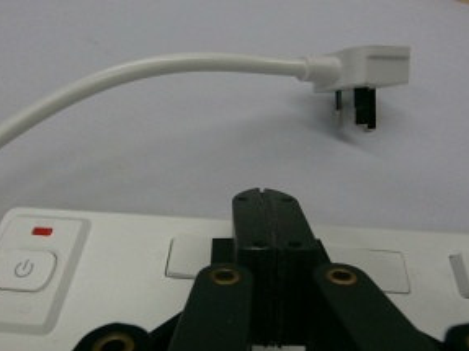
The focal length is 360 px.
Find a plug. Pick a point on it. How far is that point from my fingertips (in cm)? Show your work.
Where the fingertips would meet: at (259, 216), depth ~ 11.2 cm
Plug: at (363, 69), depth ~ 15.0 cm
Forward = object depth - fingertip depth = 15.0 - 11.2 = 3.8 cm
Right of the fingertips ~ 4.7 cm
Down from the fingertips ~ -6.0 cm
Straight-line distance = sqrt(forward**2 + right**2 + down**2) = sqrt(3.8**2 + 4.7**2 + (-6.0)**2) = 8.5 cm
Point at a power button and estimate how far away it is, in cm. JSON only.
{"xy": [26, 265], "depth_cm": 10.9}
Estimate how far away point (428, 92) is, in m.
0.194
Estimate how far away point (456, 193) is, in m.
0.153
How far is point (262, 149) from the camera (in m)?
0.171
